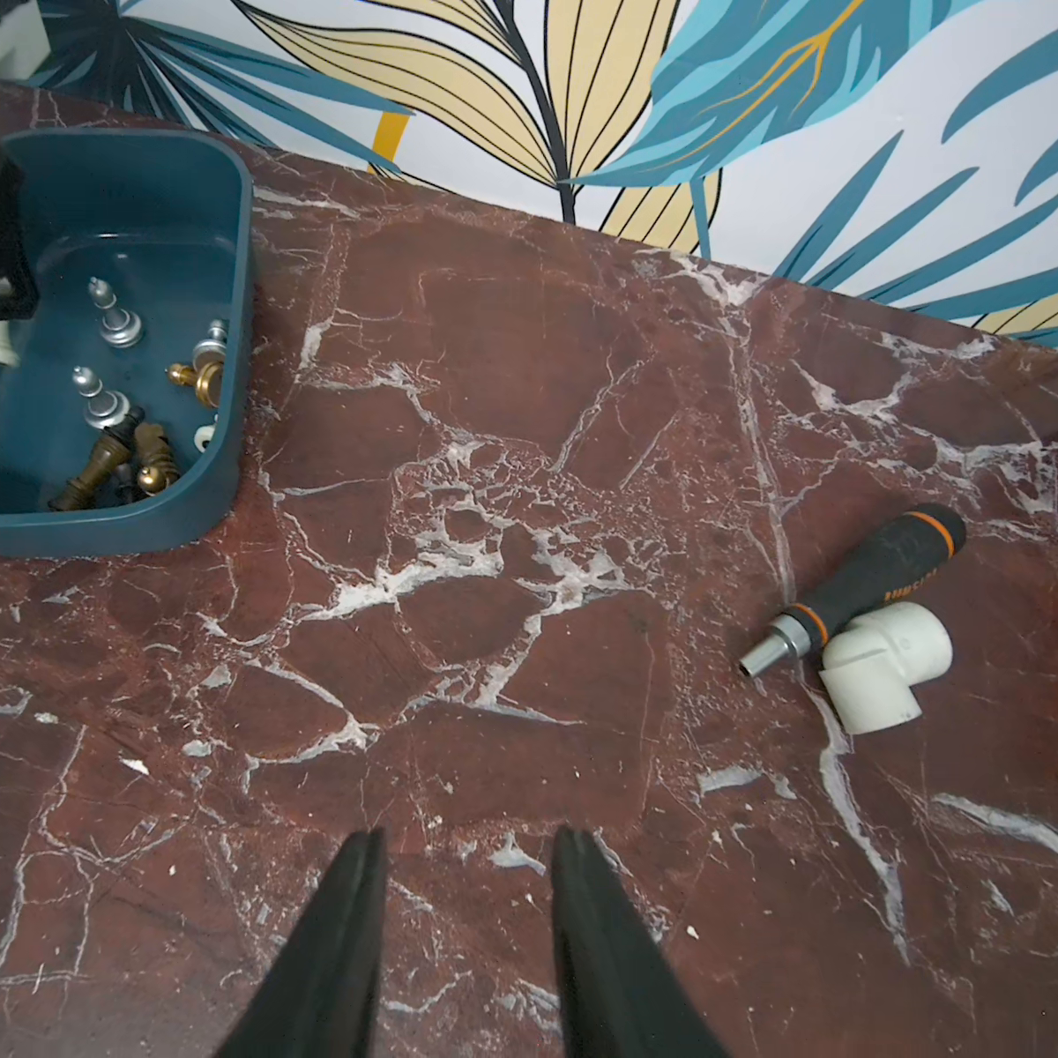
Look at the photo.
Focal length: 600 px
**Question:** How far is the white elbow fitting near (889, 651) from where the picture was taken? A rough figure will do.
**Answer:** 30 cm.

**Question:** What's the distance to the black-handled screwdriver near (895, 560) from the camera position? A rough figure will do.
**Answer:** 32 cm.

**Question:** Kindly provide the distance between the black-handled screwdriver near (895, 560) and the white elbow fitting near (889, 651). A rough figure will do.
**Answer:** 5 cm.

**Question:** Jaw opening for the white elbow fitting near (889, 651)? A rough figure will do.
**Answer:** 6 cm.

